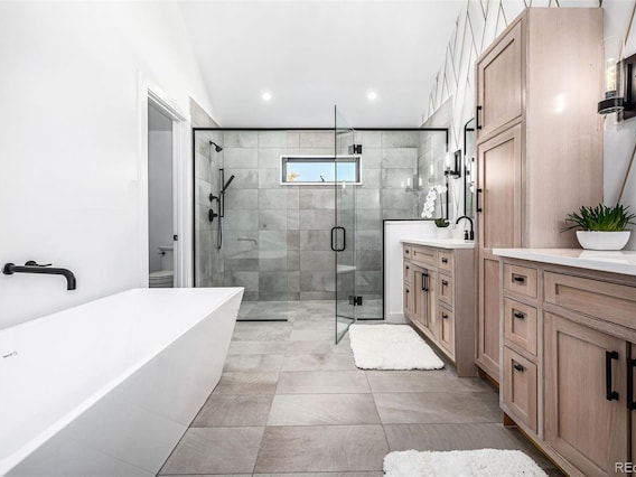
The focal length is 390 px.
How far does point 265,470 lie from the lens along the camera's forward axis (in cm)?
159

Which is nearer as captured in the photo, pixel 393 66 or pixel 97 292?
pixel 97 292

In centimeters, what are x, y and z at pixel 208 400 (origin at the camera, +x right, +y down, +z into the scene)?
(-61, 90, 222)

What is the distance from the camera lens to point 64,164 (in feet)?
7.03

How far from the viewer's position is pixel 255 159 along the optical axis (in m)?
4.62

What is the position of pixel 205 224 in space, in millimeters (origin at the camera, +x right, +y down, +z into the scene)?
(-1209, -151, 4275)

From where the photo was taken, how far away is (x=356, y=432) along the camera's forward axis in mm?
1852

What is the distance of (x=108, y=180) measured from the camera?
2.53 m

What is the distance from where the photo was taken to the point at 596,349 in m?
1.25

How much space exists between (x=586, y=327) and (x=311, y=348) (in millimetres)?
2165

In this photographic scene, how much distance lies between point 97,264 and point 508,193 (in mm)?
2436

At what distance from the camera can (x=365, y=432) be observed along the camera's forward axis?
1.85 m

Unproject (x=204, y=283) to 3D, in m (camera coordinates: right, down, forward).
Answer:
(-1.22, 0.49, 4.27)

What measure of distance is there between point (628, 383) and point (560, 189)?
105 cm

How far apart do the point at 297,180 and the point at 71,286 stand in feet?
11.3

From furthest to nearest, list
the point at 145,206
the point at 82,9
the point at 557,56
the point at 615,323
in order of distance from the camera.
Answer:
1. the point at 145,206
2. the point at 82,9
3. the point at 557,56
4. the point at 615,323

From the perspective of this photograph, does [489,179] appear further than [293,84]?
No

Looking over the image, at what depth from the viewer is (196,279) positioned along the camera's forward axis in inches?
164

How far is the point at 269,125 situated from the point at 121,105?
254 centimetres

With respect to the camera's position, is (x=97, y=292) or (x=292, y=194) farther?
(x=292, y=194)

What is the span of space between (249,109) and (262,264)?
1.96 meters

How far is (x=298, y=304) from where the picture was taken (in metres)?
4.92

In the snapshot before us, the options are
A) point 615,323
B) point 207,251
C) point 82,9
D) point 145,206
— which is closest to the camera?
point 615,323
